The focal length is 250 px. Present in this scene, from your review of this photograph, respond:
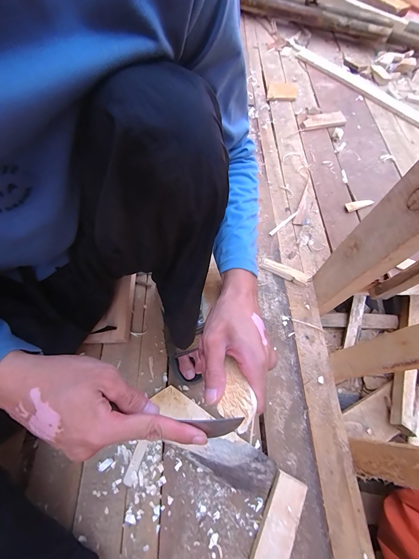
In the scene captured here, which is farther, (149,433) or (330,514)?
(330,514)

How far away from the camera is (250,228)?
1.092ft

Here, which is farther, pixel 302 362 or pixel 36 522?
pixel 302 362

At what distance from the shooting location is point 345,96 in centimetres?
107.9

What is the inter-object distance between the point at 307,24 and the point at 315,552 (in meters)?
2.002

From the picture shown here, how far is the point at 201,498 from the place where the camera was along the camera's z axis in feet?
1.505

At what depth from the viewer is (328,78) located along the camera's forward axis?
114.3cm

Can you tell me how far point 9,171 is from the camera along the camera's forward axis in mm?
203

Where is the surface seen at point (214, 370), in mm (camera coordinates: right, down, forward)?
(5, 91, 254)

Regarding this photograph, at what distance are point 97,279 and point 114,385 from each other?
10.35 inches

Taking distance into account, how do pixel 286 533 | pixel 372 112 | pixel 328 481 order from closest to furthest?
pixel 286 533 → pixel 328 481 → pixel 372 112

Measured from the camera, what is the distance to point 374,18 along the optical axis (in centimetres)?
122.1

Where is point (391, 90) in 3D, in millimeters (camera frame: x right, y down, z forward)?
(809, -839, 1129)

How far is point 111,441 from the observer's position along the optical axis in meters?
0.213

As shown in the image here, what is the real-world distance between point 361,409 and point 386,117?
44.36 inches

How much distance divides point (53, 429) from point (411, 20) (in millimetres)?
2148

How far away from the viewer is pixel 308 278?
2.168ft

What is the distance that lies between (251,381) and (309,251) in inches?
21.70

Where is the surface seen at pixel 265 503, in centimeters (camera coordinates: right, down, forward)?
(9.8, 39.5, 44.6)

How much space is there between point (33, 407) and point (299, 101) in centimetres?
132.8

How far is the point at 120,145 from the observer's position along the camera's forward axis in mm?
178

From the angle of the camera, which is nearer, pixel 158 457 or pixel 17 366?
pixel 17 366

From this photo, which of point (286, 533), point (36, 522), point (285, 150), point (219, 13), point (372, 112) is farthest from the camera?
point (372, 112)
